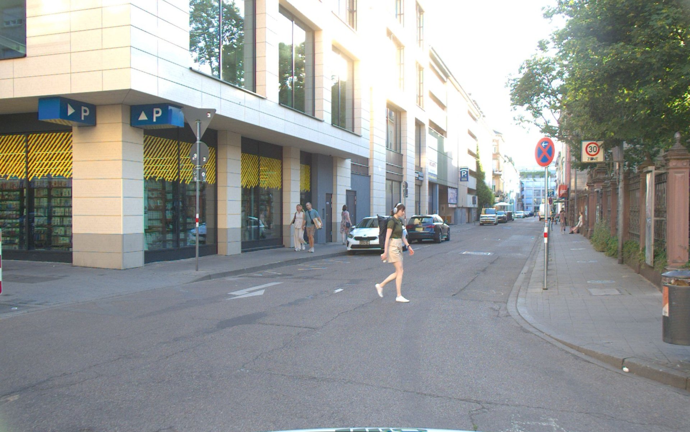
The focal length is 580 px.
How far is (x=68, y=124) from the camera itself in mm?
13059

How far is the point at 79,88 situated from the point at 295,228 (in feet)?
35.1

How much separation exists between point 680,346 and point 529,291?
20.4 feet

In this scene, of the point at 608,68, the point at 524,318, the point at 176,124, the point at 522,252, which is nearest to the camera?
the point at 524,318

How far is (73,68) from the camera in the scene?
12490 millimetres

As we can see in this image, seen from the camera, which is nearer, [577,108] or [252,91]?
[577,108]

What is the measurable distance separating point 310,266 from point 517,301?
8.37 m

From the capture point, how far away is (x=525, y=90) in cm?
4037

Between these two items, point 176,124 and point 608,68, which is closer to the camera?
point 608,68

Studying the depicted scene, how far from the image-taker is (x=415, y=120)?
143 ft

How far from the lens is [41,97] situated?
512 inches

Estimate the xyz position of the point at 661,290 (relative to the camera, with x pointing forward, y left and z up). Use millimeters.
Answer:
(11180, -5985, -1427)

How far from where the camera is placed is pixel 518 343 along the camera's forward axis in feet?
24.8

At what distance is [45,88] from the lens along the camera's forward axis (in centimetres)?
1293

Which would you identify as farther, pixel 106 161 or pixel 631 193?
pixel 631 193

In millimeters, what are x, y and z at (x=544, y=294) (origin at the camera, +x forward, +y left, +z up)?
(11585, -3875, -1555)

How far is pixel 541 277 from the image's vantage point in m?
14.4

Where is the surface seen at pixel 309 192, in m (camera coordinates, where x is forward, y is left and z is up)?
(25.63, 1.81, 0.83)

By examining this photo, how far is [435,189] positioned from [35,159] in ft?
138

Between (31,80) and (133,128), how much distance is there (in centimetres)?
236

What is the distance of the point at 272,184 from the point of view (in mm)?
22207

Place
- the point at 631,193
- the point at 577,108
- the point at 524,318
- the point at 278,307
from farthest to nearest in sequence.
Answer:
the point at 631,193 → the point at 577,108 → the point at 278,307 → the point at 524,318

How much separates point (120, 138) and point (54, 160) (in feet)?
8.03
